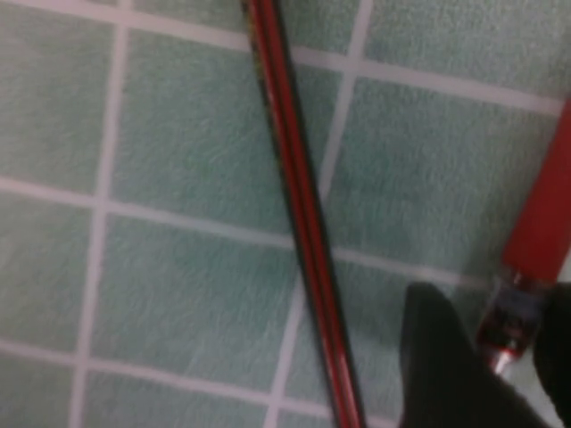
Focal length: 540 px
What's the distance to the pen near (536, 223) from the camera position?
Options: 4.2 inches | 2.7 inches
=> 4.2 inches
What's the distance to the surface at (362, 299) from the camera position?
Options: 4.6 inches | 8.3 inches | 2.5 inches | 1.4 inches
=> 4.6 inches
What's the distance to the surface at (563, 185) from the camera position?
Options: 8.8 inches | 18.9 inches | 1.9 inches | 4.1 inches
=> 4.1 inches
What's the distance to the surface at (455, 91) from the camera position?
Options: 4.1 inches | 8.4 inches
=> 4.1 inches
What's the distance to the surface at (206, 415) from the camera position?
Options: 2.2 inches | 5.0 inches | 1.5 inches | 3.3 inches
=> 5.0 inches
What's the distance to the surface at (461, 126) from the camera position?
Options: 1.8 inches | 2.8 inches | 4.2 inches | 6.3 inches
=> 4.2 inches
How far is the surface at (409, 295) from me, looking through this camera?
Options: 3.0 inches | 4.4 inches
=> 4.4 inches
